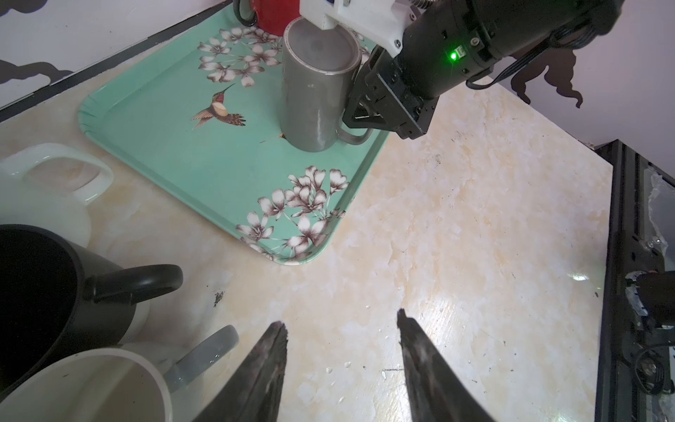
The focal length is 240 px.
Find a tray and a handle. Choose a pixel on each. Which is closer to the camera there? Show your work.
Tray: at (272, 192), depth ≈ 28.1 cm
Handle: at (214, 347), depth ≈ 14.7 cm
Compare the depths: 14.7 < 28.1
Closer: handle
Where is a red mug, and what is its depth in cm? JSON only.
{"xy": [275, 13], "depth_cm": 35.4}
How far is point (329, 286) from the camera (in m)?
0.259
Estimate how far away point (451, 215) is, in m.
0.329
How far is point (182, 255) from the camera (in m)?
0.239
